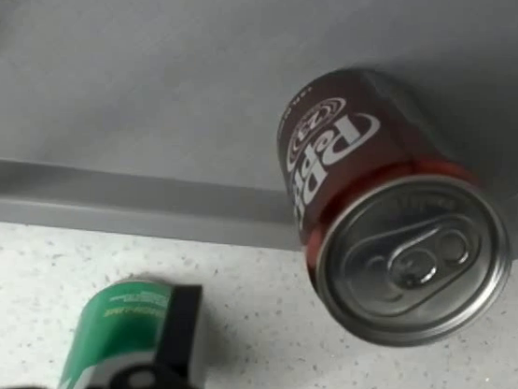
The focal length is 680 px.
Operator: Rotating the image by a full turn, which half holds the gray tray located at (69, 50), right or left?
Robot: left
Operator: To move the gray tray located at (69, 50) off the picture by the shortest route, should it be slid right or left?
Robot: left
